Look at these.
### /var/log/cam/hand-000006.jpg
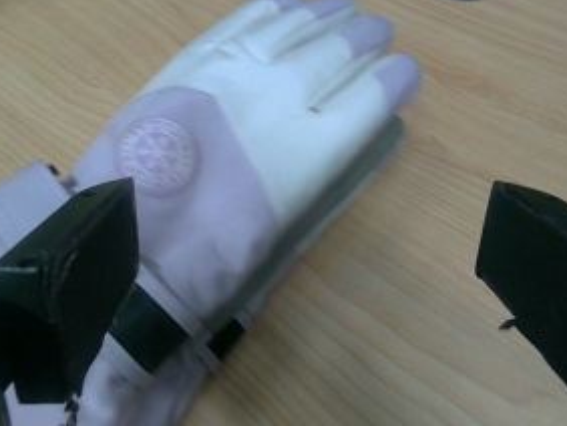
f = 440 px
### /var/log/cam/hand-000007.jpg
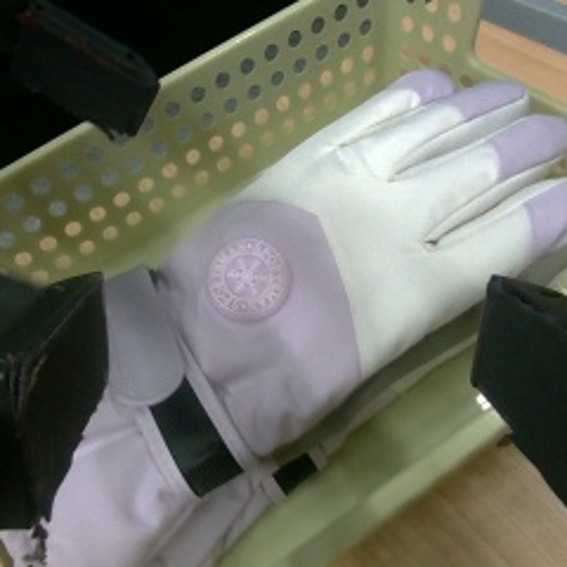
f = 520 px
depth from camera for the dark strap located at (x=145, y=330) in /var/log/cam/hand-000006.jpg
14.1 cm
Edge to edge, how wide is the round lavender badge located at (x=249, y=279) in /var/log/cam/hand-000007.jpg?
2.8 cm
